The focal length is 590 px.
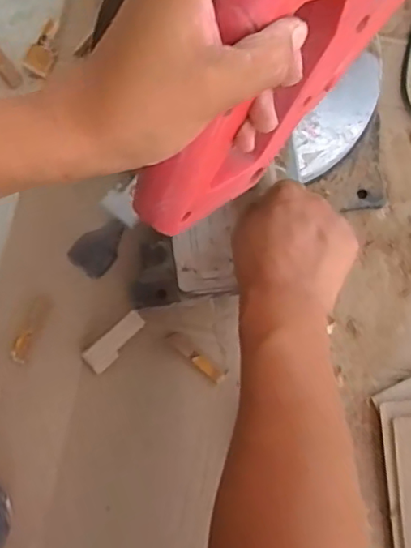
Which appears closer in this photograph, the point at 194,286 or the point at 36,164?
the point at 36,164

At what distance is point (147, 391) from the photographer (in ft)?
1.972

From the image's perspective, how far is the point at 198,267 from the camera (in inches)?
21.32

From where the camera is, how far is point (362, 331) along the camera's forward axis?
60.1 centimetres

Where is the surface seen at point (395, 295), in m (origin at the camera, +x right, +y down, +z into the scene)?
(0.197, 0.022, 0.602)

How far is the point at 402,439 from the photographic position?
55.8 centimetres

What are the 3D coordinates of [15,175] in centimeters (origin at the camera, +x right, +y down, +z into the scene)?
(-8.6, -4.5, 27.0)

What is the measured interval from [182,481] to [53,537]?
0.445ft

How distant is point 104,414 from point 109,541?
0.384 ft

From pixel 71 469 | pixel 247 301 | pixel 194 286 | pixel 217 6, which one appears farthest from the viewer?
pixel 71 469

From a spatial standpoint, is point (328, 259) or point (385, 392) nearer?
point (328, 259)

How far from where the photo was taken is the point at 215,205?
36.9 centimetres

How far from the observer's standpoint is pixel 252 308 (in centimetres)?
39.9

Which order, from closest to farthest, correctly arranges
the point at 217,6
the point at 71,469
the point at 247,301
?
1. the point at 217,6
2. the point at 247,301
3. the point at 71,469

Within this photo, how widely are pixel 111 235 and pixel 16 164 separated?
11.19 inches

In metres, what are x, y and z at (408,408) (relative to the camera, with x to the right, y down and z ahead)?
(0.195, 0.129, 0.561)

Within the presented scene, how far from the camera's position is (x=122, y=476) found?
590 millimetres

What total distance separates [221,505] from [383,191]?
40.3cm

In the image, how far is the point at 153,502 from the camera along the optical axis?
0.580m

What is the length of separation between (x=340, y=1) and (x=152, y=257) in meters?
0.305

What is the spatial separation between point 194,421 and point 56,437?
14.0cm

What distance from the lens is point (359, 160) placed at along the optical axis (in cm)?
59.2
